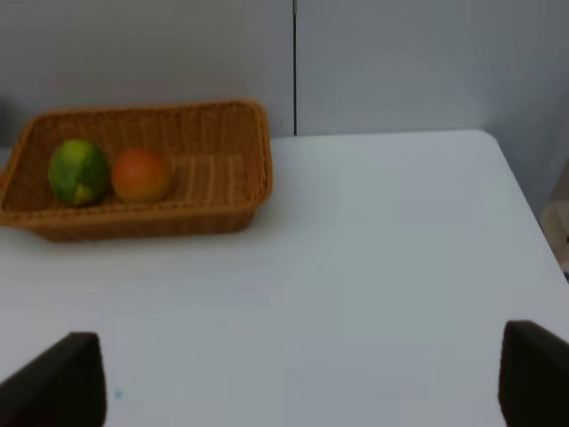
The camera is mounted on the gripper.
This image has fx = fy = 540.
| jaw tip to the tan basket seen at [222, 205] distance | 44.4 cm. |
